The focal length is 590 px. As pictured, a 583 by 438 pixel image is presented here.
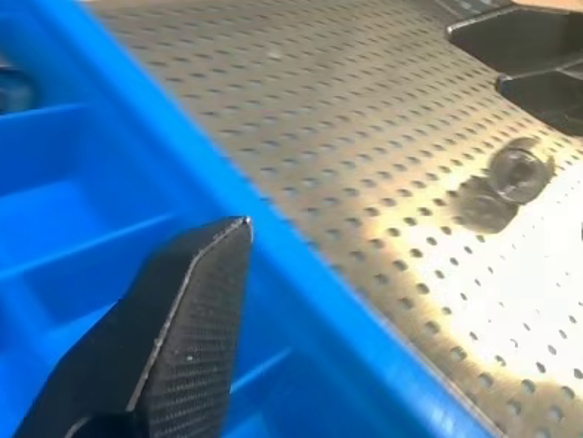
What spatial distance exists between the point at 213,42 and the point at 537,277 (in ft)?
0.731

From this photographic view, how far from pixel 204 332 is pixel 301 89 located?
0.266m

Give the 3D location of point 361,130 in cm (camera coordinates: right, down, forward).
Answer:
(4.0, -5.0, 32.2)

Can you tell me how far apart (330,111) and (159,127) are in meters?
0.163

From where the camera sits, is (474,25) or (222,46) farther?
(222,46)

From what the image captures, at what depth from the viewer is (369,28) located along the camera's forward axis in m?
0.429

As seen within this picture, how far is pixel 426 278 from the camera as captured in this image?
0.261m

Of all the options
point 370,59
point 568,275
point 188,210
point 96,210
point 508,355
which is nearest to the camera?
point 188,210

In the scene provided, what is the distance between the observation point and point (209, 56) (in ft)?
1.062

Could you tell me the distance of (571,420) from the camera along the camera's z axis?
9.03 inches

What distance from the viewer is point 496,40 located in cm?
22.7

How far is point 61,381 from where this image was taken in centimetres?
6.6

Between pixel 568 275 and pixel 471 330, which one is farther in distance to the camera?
pixel 568 275

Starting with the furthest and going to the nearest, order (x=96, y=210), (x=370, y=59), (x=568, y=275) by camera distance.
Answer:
(x=370, y=59), (x=568, y=275), (x=96, y=210)

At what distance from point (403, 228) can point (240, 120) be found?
0.097 m

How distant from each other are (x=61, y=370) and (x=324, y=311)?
8.9cm

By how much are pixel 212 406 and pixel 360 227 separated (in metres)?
0.190

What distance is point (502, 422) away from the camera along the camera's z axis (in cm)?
22.1

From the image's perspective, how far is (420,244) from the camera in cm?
27.7

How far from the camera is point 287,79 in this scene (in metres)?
0.335

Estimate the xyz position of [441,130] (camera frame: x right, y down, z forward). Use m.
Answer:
(0.095, -0.056, 0.357)

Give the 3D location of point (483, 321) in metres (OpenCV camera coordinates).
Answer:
(0.086, 0.046, 0.255)

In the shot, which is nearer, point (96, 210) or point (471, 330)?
point (96, 210)
